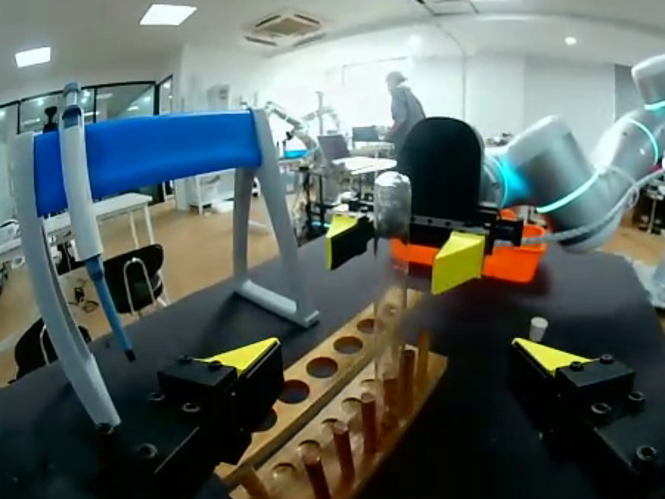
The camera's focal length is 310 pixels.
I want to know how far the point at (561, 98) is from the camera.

Roughly 3512 millimeters.

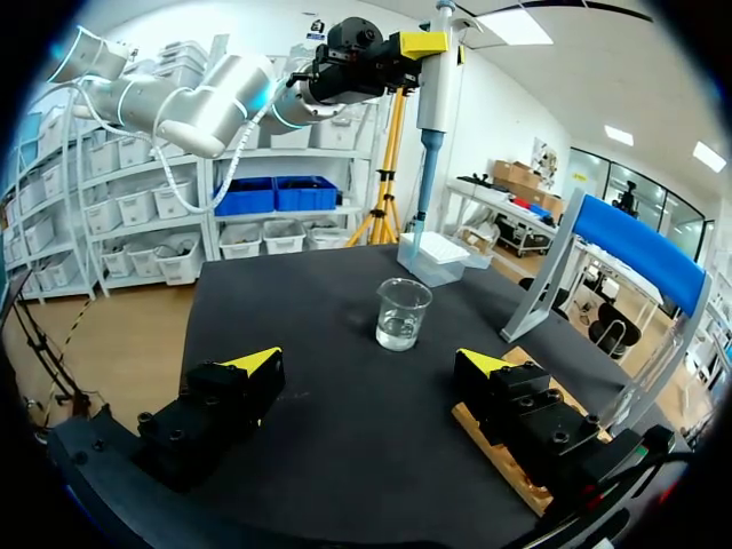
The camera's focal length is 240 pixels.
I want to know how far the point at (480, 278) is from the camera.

Roughly 529 millimeters.

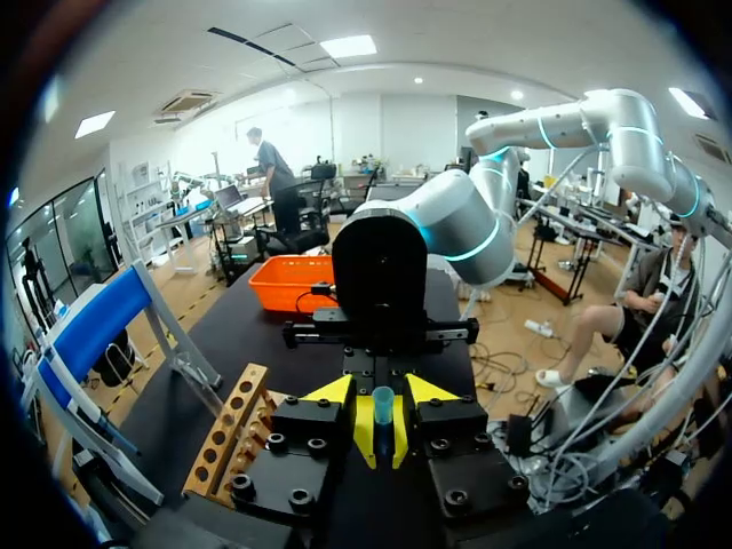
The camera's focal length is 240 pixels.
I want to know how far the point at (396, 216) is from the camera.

Roughly 156 millimeters.

